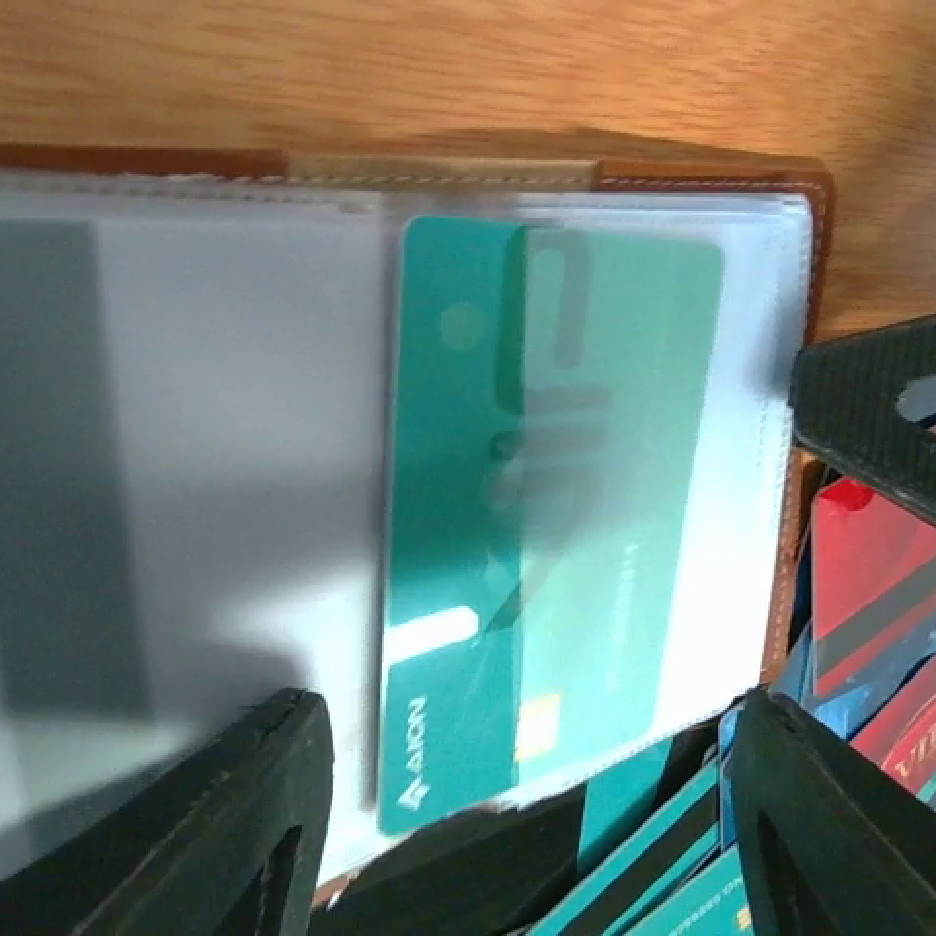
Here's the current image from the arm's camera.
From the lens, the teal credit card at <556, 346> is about 10.5 cm away.
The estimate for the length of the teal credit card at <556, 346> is 8.5 cm.
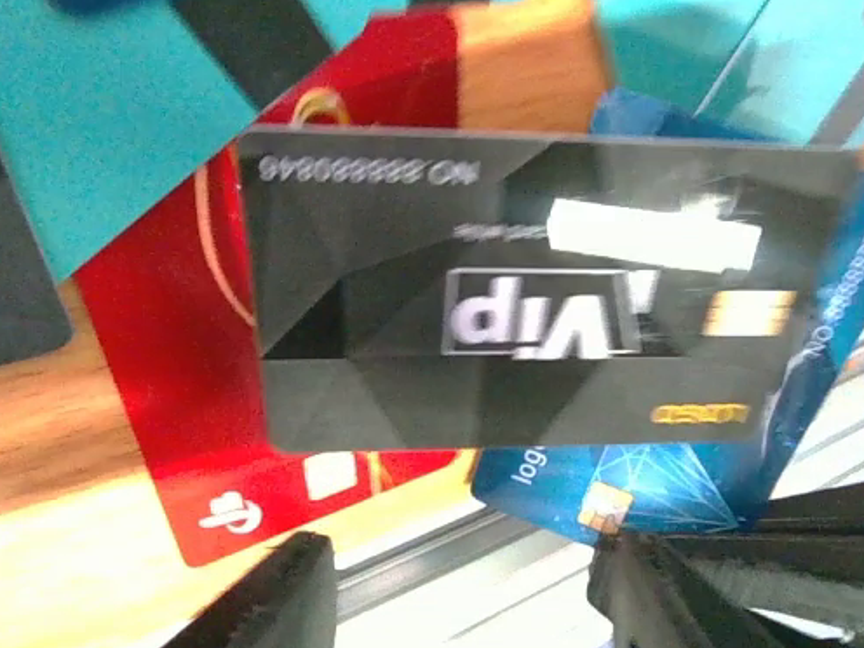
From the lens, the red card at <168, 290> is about 8.9 cm away.
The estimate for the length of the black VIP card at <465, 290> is 8.0 cm.
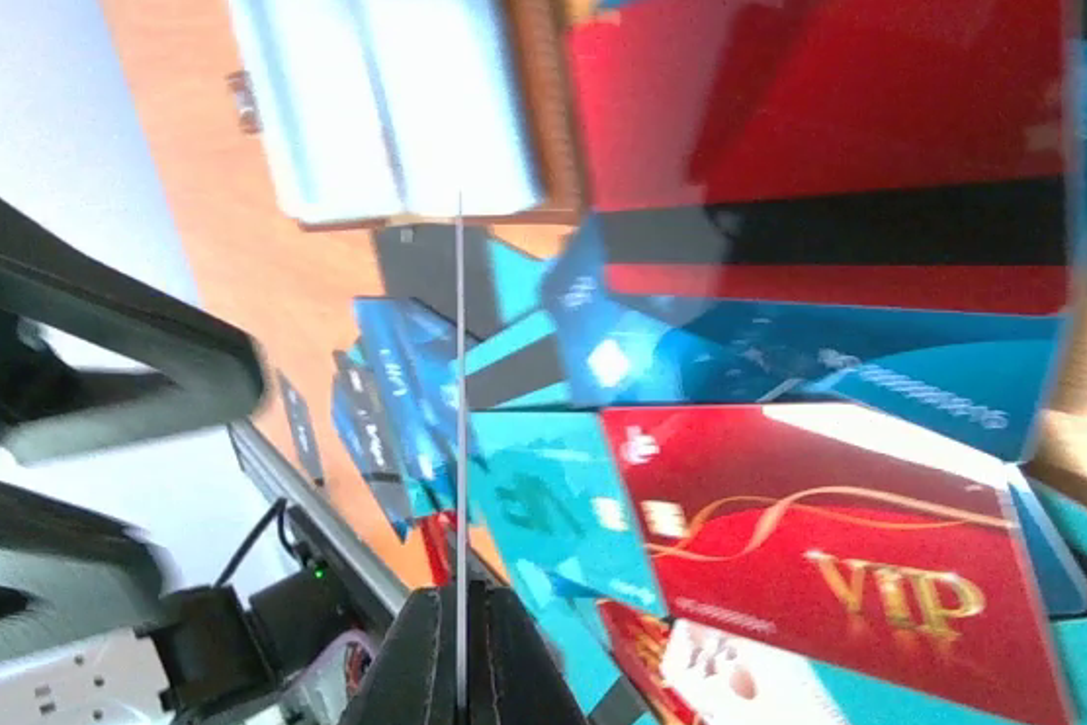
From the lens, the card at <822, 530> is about 13.8 cm away.
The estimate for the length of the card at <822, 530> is 8.5 cm.
